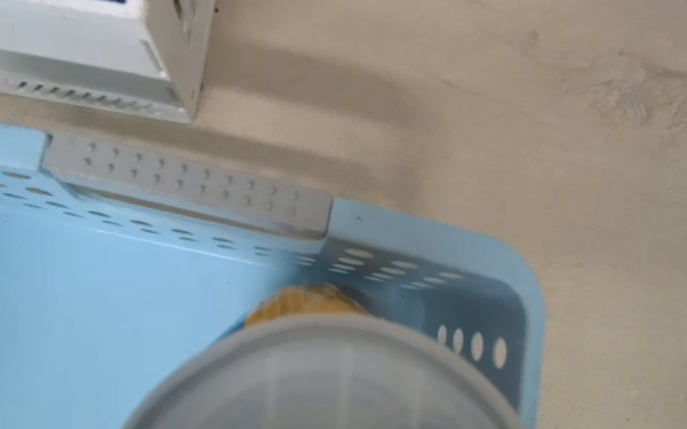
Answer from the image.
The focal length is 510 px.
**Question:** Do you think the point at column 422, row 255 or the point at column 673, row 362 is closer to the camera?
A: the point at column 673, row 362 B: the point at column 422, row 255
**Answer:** B

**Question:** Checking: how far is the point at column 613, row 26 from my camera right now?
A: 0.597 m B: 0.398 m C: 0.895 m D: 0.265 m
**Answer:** D

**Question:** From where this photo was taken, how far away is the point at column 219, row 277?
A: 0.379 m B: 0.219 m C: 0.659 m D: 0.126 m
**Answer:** B

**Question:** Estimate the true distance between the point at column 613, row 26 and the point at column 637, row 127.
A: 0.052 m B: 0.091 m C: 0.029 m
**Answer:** A

